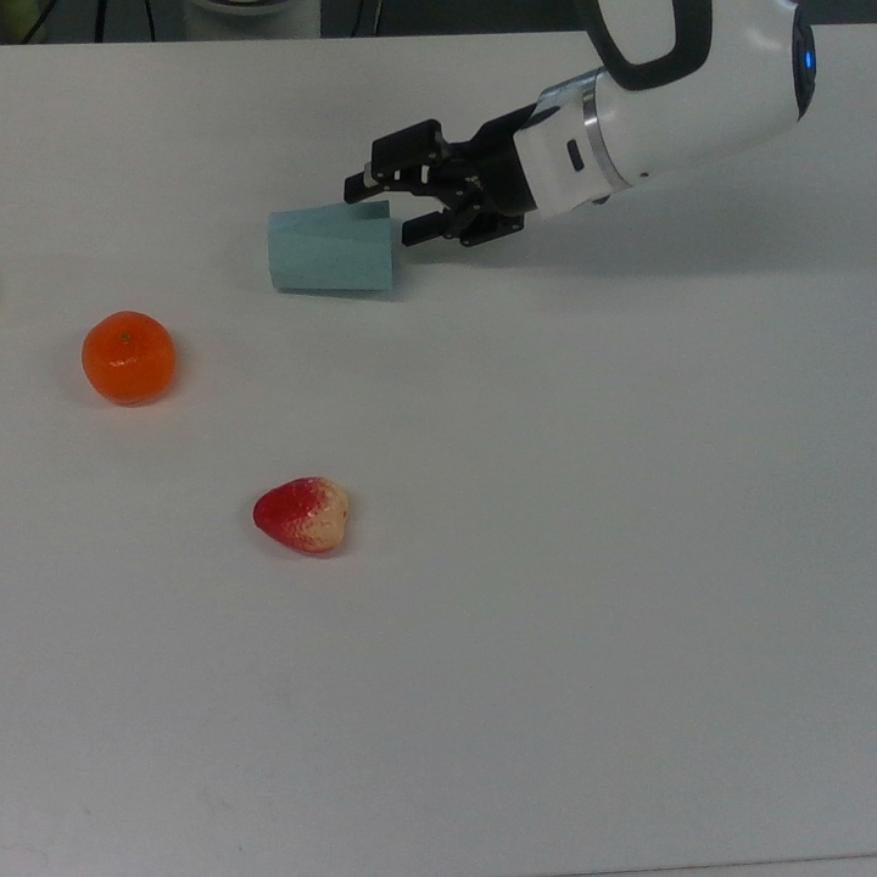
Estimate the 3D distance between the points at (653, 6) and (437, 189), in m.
0.216
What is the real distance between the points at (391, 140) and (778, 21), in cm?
28.2
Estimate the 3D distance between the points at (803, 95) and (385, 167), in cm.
29.5
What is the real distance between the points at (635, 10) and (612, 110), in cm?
7.1
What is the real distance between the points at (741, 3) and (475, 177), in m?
0.226
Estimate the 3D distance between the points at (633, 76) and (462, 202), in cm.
19.0
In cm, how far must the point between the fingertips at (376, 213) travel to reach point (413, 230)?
4.0
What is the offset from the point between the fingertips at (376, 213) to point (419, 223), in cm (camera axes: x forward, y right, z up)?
2.0, 3.8, -0.4
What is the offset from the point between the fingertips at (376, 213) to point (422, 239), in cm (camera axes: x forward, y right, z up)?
1.6, 3.9, -1.9
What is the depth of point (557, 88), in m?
0.786
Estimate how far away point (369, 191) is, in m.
0.870
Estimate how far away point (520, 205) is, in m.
0.827
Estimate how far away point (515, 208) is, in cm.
83.2
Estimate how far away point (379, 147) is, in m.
0.841
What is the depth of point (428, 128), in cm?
81.4
